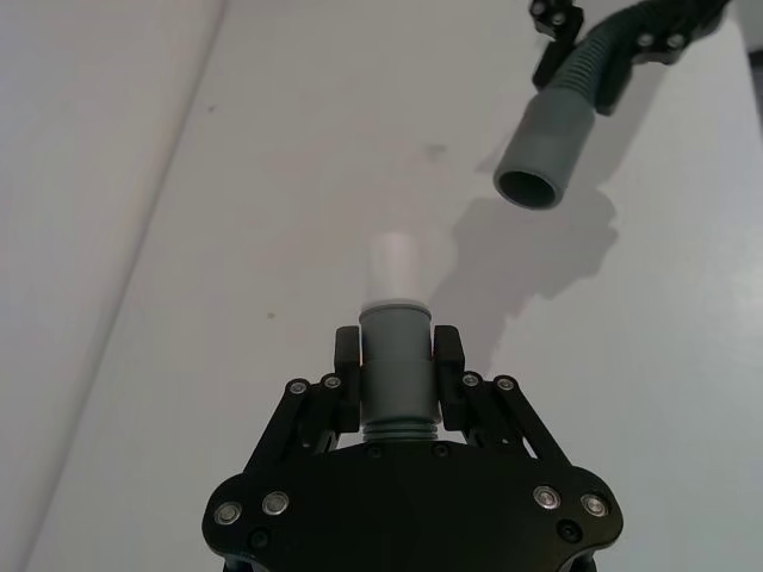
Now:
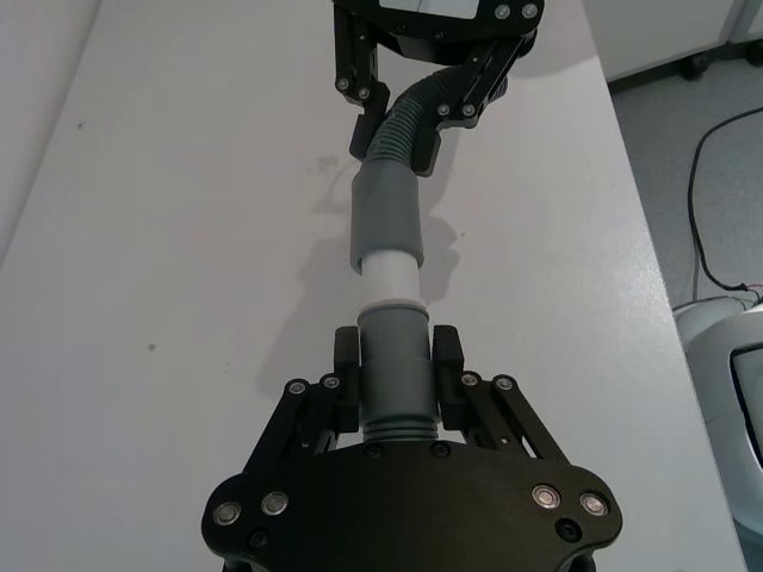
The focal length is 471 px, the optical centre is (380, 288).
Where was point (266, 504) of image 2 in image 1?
on the gripper
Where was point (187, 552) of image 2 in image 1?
hidden
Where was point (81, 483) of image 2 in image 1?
[220, 433]
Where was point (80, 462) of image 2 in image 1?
[220, 416]
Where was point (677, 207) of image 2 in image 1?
out of view
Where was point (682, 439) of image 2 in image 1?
out of view
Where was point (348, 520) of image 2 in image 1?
on the gripper
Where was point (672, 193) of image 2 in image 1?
out of view
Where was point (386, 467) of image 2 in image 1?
on the gripper
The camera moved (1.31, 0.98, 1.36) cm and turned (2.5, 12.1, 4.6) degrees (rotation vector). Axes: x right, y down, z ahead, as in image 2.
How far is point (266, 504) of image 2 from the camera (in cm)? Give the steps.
Match in image 1: it moves with the camera, so can't triangulate
Depth ≈ 10.3 cm
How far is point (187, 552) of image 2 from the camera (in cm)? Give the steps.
Match in image 1: hidden, so can't triangulate
Depth ≈ 27.4 cm
